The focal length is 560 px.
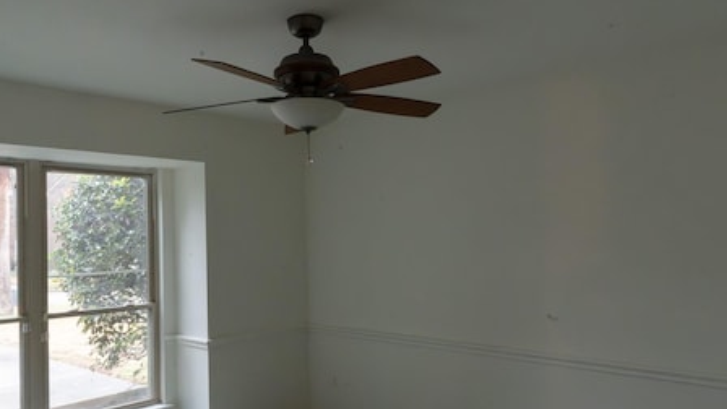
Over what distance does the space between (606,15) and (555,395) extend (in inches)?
86.3

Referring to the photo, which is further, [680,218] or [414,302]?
[414,302]

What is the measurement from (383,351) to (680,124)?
2.49m

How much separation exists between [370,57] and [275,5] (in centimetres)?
84

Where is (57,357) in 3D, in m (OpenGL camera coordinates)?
(-2.21, -1.11, -3.77)

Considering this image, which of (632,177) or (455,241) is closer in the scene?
(632,177)

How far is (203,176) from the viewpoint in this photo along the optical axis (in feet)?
13.8

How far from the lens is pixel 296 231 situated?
190 inches

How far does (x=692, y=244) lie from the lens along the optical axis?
3125mm

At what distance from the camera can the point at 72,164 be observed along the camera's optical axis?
3906 mm

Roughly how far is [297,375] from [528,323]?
208 cm

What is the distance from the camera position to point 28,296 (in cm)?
363

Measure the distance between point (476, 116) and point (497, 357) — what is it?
1636 mm

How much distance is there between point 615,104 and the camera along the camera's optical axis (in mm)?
3378

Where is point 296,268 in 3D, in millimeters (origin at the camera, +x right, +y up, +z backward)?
(-596, -564, -4801)

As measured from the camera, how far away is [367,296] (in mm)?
4470

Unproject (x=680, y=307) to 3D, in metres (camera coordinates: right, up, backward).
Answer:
(1.69, -0.56, -3.14)

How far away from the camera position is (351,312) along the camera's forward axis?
457cm

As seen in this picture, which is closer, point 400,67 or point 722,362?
point 400,67

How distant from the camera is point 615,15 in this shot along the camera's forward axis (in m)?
2.73

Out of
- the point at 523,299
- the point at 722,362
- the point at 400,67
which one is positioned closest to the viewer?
the point at 400,67

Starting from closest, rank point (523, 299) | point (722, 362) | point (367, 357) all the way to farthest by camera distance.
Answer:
point (722, 362) < point (523, 299) < point (367, 357)

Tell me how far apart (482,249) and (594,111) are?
3.58 feet
